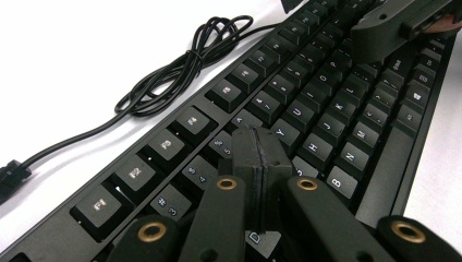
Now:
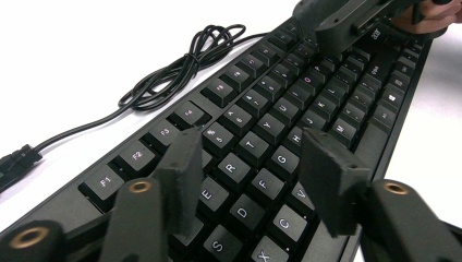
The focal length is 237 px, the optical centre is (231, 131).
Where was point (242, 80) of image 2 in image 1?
[251, 80]
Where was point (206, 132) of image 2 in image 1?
[212, 143]
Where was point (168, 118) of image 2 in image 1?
[169, 127]
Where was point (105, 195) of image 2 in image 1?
[99, 222]
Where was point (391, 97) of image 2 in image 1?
[416, 96]
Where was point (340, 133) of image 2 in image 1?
[361, 140]
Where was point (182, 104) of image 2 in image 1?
[185, 110]
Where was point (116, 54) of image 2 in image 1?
[111, 51]
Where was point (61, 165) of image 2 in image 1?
[53, 181]
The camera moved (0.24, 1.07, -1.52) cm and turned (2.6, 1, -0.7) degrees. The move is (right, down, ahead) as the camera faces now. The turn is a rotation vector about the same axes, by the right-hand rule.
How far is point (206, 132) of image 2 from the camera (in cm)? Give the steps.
In image 1: (212, 143)
Lens distortion: small
With the camera's turn undone = (212, 143) rotated by (-2.6, -1, 0.7) degrees = (208, 154)
Disparity in y = 154 - 132 = 22 px
Pixels from centre = 154 - 131 = 23 px
Depth = (focal length * move down - pixels from centre * move ahead) / disparity = (237 * 1.07 - 23 * (-1.52)) / 22 = (253.59 - (-34.96)) / 22 = 288.55 / 22 = 13.1 cm
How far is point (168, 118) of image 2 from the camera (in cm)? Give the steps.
In image 1: (169, 127)
Lens distortion: small
With the camera's turn undone = (169, 127) rotated by (-2.6, -1, 0.7) degrees = (165, 137)
Disparity in y = 137 - 118 = 19 px
Pixels from centre = 137 - 131 = 6 px
Depth = (focal length * move down - pixels from centre * move ahead) / disparity = (237 * 1.07 - 6 * (-1.52)) / 19 = (253.59 - (-9.12)) / 19 = 262.71 / 19 = 13.8 cm
